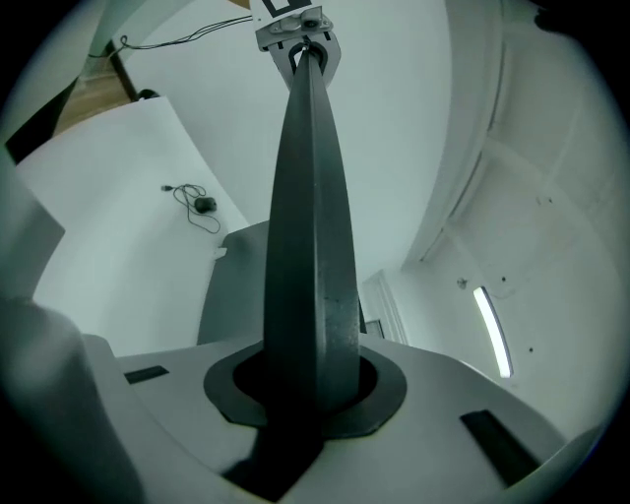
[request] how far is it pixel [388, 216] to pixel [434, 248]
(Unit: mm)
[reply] Straight line: 1843 mm.
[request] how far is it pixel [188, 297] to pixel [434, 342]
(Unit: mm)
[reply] Straight line: 3405 mm.
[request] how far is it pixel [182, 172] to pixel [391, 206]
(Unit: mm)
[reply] Straight line: 1867 mm.
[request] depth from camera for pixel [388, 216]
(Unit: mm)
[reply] Looks like 1734 mm.
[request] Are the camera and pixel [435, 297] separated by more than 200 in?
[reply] No
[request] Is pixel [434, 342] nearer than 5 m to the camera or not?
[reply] Yes
